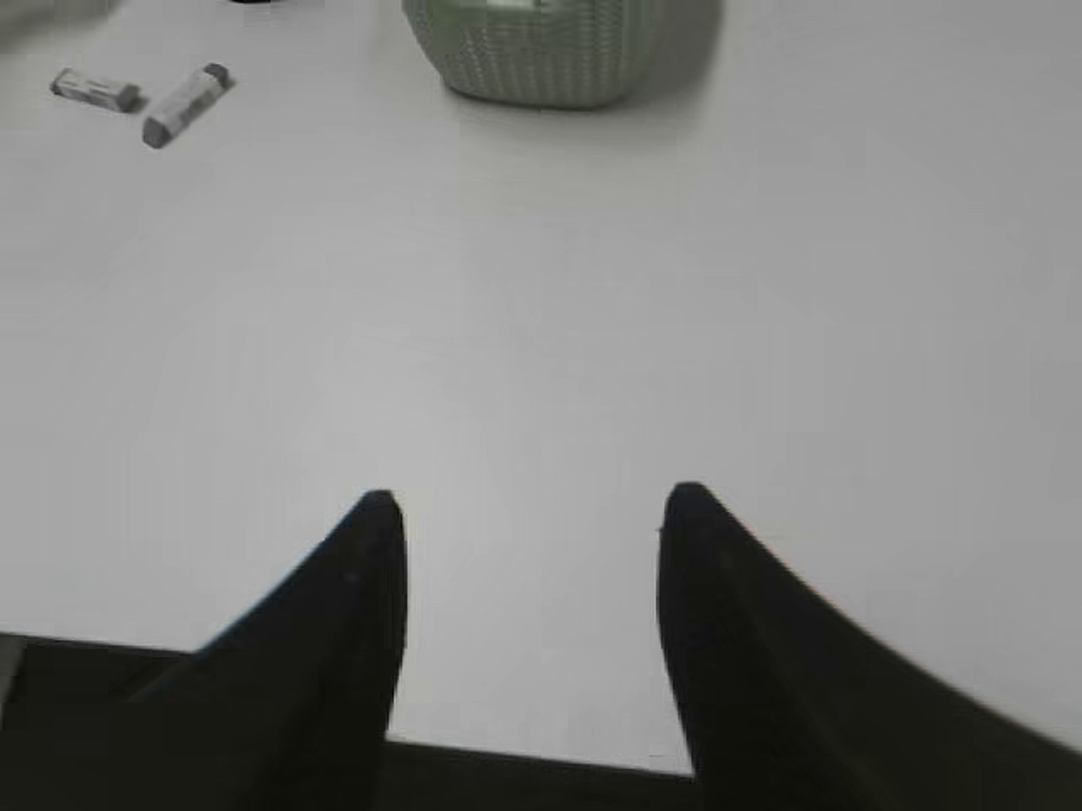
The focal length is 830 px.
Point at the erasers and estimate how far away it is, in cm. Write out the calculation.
Pixel: (97, 90)
Opposite edges: (52, 80), (143, 102)
Apparent size = √((143 − 52)² + (102 − 80)²) = 94 px
Actual size ≈ 5.7 cm
Depth = focal length × actual size / apparent size = 830 × 5.7 / 94 = 50.3 cm
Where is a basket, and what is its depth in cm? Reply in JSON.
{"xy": [538, 51], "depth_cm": 43.1}
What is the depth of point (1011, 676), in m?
0.312
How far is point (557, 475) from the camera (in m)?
0.366
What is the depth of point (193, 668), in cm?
7.5
